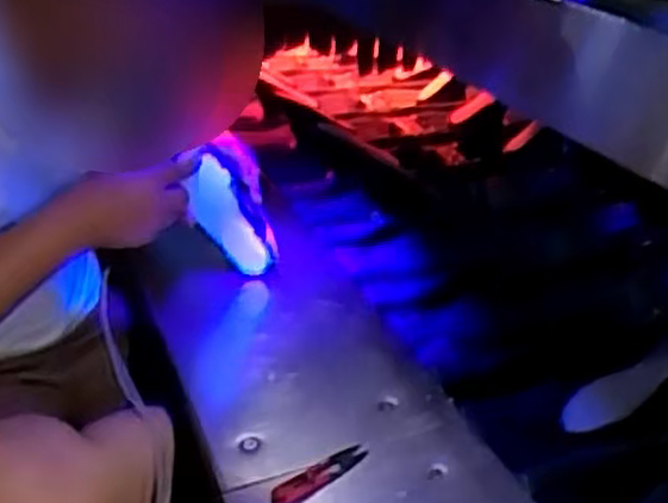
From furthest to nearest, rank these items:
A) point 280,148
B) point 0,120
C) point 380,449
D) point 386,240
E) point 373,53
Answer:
point 373,53 → point 280,148 → point 386,240 → point 0,120 → point 380,449

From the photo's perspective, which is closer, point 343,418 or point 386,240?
point 343,418

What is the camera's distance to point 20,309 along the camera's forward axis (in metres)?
0.98

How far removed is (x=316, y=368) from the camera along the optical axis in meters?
0.96

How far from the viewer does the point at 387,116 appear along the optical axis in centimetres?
188.3

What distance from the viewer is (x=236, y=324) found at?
106.4 centimetres

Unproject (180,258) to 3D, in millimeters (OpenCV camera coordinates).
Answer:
(-186, 7, 1091)

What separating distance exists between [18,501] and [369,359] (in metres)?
0.37

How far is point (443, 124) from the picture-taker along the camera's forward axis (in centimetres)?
182.0

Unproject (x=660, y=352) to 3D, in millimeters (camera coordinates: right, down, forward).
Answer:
(368, 114, 947)

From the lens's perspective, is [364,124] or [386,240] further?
[364,124]

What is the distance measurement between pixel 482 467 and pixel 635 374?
251 mm

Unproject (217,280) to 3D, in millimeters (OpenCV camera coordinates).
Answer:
(-143, 35, 1105)

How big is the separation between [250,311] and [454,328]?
25.2 centimetres

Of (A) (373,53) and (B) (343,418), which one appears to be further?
(A) (373,53)

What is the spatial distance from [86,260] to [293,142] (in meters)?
0.81

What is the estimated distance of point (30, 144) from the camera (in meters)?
0.94

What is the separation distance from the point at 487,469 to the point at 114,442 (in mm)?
361

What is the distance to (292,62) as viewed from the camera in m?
2.37

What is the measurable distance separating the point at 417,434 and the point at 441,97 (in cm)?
131.8

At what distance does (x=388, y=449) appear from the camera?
0.82 metres

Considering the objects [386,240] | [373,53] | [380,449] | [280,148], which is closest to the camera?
[380,449]

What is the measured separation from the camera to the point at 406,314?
1.11 metres
